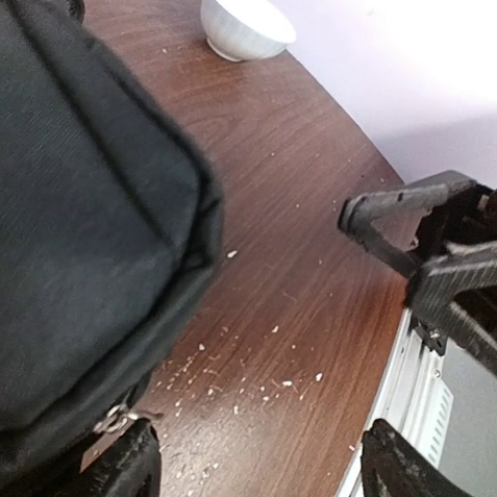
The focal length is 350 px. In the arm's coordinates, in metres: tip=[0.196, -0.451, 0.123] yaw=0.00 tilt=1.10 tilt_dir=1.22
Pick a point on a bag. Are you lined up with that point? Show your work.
Bag: pixel (69, 205)
Spot straight below the gripper: (147, 439)
Gap right in the image ≈ -0.065 m
Gap up in the image ≈ 0.030 m
Image right, in the arm's axes = (cos(yaw), sin(yaw)) = (cos(0.00), sin(0.00)) = (1.000, 0.000)
Image up, in the arm's axes = (-sin(yaw), cos(yaw)) = (0.000, 1.000)
Move = gap right · image right + gap up · image up = -0.065 · (1.000, 0.000) + 0.030 · (0.000, 1.000) = (-0.065, 0.030) m
Goal = tip + move = (0.196, -0.451) + (-0.065, 0.030) = (0.131, -0.421) m
Distance to move = √((-0.065)² + 0.030²) = 0.072 m
Lined up (within 0.02 m)? 0.072 ≥ 0.02, so no
